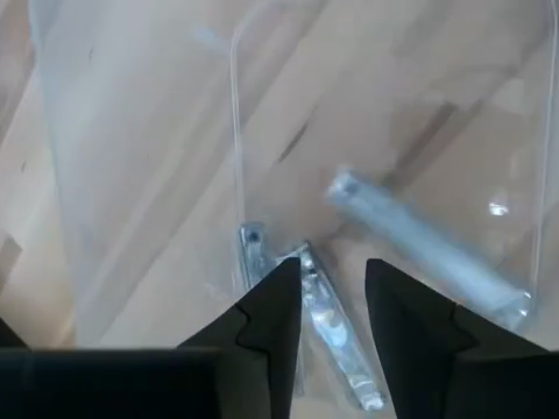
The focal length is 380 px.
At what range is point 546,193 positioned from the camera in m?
0.13

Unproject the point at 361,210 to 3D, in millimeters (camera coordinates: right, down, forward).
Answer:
(33, 0, 150)

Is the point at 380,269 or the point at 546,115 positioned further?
the point at 546,115

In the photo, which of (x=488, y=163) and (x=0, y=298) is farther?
(x=0, y=298)

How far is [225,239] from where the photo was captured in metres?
0.17

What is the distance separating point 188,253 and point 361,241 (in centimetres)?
8.3

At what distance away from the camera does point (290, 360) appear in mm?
84

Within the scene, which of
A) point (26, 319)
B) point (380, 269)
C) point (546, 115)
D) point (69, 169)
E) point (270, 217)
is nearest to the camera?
point (380, 269)

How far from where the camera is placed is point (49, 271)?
0.704 feet

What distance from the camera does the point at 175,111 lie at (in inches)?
6.76

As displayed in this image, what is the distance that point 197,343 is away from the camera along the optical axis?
0.06 m

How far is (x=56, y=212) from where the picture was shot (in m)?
0.21

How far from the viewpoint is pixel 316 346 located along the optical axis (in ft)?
0.54

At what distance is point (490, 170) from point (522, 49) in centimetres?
4.2

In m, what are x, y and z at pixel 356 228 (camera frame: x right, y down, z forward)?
(0.032, 0.008, 0.152)

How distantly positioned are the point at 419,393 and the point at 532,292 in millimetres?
95

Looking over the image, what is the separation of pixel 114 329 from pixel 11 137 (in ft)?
0.38
